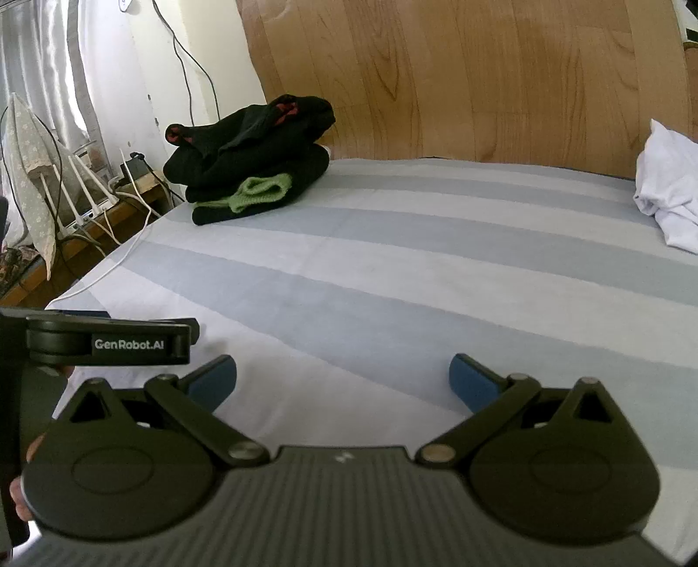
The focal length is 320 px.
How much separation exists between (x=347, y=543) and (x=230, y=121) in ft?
1.438

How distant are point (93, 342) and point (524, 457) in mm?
182

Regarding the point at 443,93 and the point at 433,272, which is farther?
the point at 443,93

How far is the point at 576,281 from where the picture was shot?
0.169 m

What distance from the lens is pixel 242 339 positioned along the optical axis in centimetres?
19.7

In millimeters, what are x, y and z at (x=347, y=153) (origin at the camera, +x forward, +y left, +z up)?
(518, -8, 221)

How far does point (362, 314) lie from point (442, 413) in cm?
8.1

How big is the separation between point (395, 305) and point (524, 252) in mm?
107

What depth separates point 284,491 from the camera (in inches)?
1.77

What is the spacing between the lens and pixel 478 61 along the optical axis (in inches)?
12.90

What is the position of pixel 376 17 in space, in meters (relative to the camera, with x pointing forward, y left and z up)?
(0.353, -0.050, 0.393)

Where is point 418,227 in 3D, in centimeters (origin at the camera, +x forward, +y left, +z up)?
(26.5, -6.4, 4.7)

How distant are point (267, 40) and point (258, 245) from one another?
1.432 feet

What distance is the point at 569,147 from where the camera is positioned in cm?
32.2

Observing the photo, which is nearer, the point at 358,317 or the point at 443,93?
the point at 358,317

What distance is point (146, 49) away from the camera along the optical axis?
489 millimetres

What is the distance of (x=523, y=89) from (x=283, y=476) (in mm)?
467

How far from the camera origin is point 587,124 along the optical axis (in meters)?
0.290

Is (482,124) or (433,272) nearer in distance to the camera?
(433,272)

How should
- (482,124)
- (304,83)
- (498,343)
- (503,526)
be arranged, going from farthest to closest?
(304,83), (482,124), (498,343), (503,526)

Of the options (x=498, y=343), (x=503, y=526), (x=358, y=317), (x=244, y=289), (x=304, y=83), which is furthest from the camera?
(x=304, y=83)

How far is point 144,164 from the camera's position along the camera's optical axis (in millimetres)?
592

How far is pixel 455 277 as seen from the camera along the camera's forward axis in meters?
0.203
